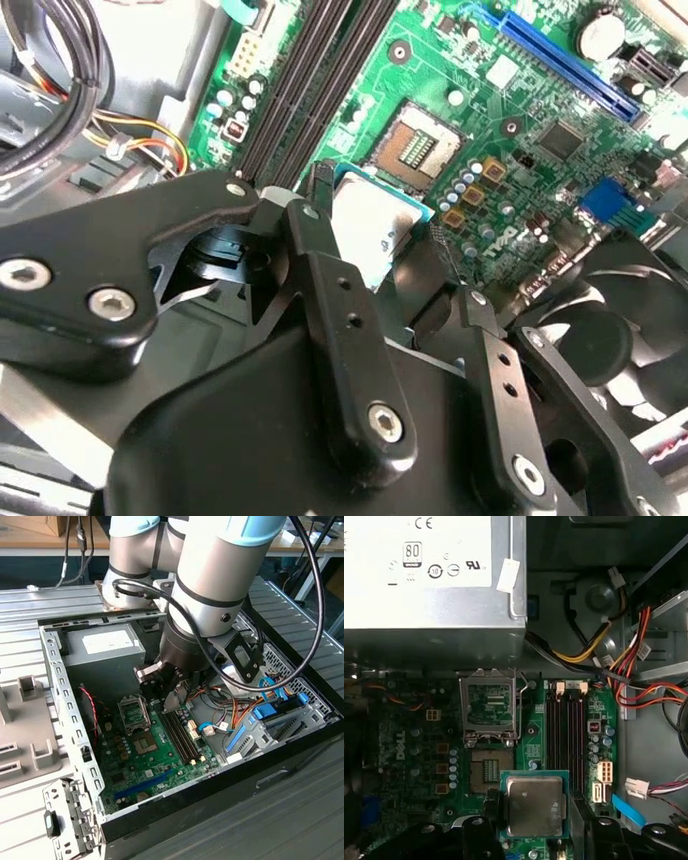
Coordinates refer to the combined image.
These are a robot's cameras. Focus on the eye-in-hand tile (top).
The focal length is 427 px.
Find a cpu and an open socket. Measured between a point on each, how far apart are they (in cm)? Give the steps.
Cpu: pixel (371, 222), depth ≈ 14.9 cm
Open socket: pixel (421, 145), depth ≈ 24.3 cm
Gap in the image plane ≈ 6.2 cm
Depth gap = 24.3 - 14.9 = 9.4 cm
Straight-line distance = √(gap in the image plane² + depth gap²) = √(6.2² + 9.4²) = 11.3 cm
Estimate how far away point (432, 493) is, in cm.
6.6
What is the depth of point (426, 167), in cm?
24.8
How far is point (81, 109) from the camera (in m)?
0.194
